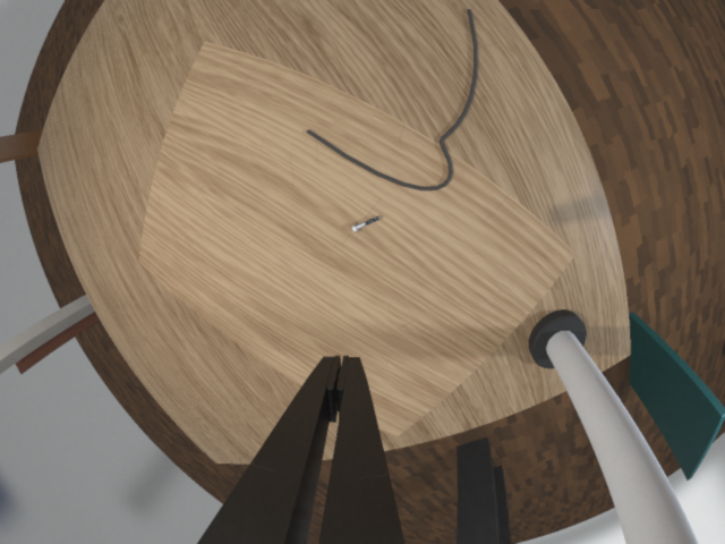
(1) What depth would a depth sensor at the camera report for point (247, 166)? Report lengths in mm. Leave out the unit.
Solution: 345
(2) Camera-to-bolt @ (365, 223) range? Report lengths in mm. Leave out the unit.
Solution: 335
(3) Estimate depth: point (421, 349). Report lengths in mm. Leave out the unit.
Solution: 388
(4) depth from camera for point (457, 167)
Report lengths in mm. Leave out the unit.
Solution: 298
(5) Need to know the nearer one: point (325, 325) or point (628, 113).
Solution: point (325, 325)
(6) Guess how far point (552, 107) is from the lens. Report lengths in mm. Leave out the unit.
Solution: 245
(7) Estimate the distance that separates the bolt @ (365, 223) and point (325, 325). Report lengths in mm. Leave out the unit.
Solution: 162
